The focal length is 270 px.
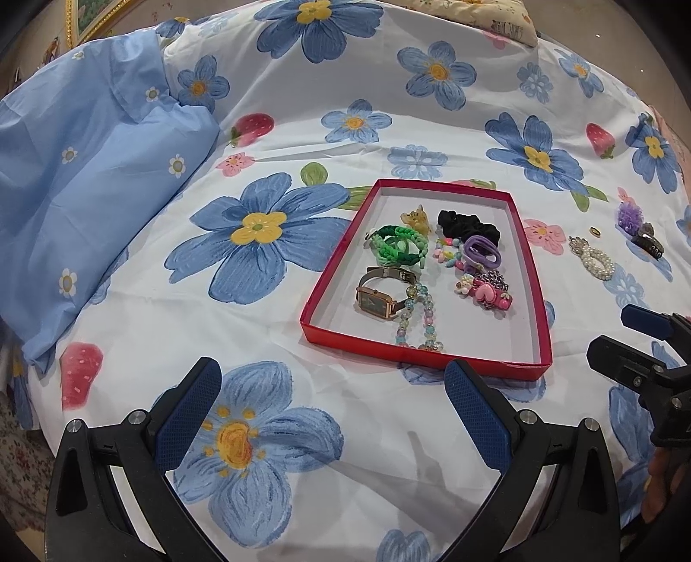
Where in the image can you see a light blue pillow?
(87, 182)

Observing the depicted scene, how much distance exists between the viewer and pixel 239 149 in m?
0.522

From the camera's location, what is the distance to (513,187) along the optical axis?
0.362 metres

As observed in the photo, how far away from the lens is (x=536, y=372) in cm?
15.1

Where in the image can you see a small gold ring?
[597,232]

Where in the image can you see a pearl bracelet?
[597,261]

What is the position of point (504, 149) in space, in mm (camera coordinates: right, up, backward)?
(374, 294, -439)

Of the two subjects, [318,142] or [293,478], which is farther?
[318,142]

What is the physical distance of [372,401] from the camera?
16.3cm

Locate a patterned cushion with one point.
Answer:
(488, 15)

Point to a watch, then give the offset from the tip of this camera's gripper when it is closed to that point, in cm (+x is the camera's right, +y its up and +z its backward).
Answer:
[378,298], offset (4.0, 2.3, -10.3)

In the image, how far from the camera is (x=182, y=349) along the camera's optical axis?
225 millimetres

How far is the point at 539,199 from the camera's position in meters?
0.335

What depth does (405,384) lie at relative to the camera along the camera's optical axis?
0.603 feet

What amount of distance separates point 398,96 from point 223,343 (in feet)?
1.835

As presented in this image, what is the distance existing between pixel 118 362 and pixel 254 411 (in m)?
0.191

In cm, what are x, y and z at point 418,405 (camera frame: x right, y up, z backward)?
(5.9, -8.4, -16.5)

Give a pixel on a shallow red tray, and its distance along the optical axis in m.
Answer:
(509, 335), 0.200 m

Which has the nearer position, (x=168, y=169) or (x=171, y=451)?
(x=171, y=451)

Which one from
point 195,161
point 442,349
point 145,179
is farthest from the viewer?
point 195,161

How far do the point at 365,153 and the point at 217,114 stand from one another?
0.401 meters

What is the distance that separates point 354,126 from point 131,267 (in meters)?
0.495

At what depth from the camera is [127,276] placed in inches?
12.44
